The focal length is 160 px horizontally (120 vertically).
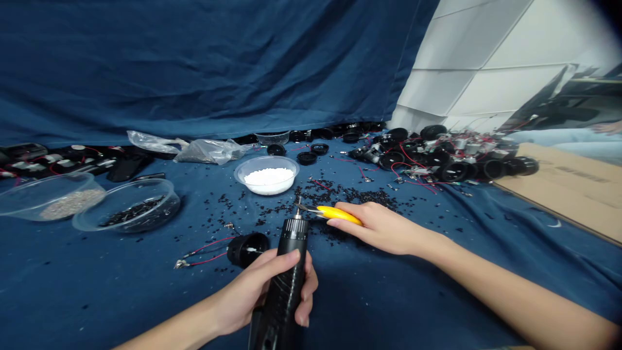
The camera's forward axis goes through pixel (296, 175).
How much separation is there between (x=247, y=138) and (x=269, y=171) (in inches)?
10.81

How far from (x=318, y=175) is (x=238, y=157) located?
0.856ft

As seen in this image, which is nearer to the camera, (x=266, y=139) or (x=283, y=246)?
(x=283, y=246)

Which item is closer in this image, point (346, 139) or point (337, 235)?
point (337, 235)

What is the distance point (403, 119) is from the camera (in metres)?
0.567

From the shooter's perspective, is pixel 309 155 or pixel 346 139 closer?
pixel 309 155

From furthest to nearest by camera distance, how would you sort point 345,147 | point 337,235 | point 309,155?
point 345,147
point 309,155
point 337,235

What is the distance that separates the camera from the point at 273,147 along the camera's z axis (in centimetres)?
47.9

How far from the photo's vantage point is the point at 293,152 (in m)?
0.510

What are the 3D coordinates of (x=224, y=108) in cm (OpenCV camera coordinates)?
(-22.3, -27.5, 47.9)

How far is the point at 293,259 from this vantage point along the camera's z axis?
0.157 m

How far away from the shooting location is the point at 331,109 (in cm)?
51.5

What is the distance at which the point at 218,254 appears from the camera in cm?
24.7

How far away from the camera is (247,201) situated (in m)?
0.339

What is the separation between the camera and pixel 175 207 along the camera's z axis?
12.25 inches

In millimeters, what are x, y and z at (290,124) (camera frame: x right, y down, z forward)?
(-20, -233, 534)

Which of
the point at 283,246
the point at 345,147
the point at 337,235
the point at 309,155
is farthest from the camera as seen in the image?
the point at 345,147

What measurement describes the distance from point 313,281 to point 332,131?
0.551m

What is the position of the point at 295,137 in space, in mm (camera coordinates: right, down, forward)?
(-5, -188, 567)

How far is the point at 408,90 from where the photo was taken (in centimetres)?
50.6

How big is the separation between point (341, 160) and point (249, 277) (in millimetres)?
407

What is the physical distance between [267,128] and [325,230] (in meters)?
0.448

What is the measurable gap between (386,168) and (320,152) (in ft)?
0.639
